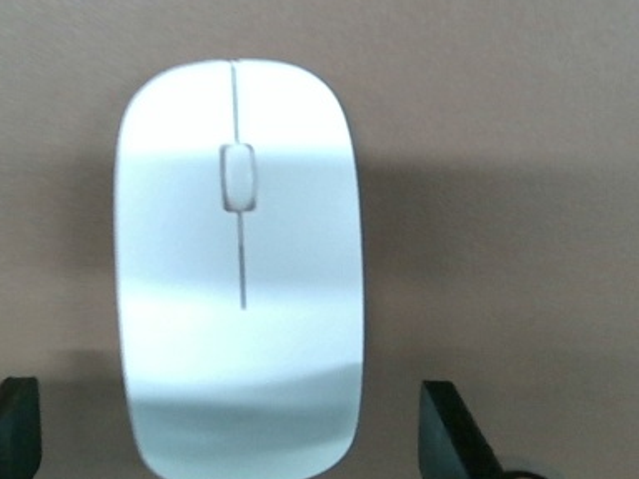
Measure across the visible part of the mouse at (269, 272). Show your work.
True size ~ 5.7 cm
Edge pixels: (117, 280), (362, 268)
Size in the image = sqrt((362 - 117)**2 + (280 - 268)**2) = 245 px
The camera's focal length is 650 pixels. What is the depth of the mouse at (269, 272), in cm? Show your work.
Distance from the camera = focal length * true size / size in the image = 650 * 5.7 / 245 = 15.1 cm
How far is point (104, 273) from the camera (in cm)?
17.1
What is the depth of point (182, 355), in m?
0.151
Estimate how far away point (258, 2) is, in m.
0.163
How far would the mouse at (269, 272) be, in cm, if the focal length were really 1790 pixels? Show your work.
Distance from the camera = focal length * true size / size in the image = 1790 * 5.7 / 245 = 41.6 cm
